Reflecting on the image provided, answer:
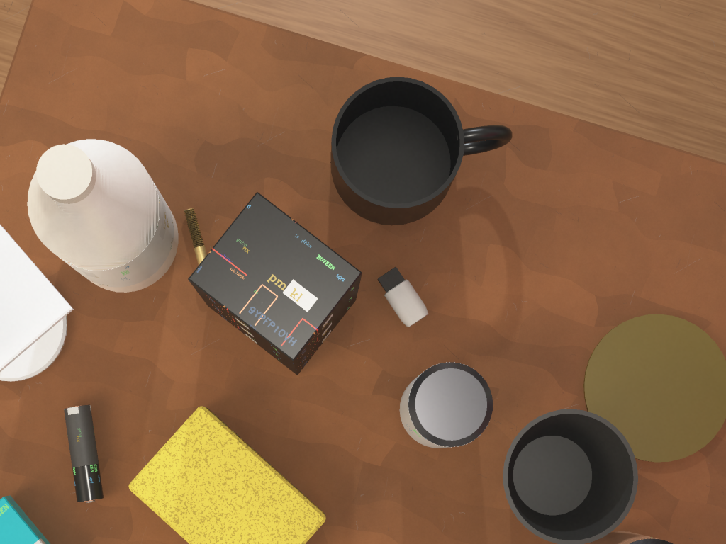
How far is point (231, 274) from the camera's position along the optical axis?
3.552 ft

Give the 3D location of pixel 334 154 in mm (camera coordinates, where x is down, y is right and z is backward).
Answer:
(-77, -19, -1198)

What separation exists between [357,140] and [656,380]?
10.57 inches

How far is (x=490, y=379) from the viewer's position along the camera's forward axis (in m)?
1.275

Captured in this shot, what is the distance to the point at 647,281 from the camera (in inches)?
50.58

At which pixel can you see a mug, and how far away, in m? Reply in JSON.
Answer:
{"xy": [401, 149], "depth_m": 1.286}

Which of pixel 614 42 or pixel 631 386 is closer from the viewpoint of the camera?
pixel 631 386

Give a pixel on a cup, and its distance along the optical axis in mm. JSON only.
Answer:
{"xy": [570, 477], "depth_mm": 1266}

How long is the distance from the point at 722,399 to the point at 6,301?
544 millimetres

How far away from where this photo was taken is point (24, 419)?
126.5 centimetres

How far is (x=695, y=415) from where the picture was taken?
1272mm

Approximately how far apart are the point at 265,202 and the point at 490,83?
1029 millimetres

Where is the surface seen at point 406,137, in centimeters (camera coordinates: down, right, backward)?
(-9.5, 3.1, -128.7)

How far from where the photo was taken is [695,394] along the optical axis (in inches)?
50.13

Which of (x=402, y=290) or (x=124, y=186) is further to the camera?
(x=402, y=290)

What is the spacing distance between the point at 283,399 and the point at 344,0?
909 millimetres

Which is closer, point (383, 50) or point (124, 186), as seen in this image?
point (124, 186)

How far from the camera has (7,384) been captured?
4.157 feet

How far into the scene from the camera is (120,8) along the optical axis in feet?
4.250
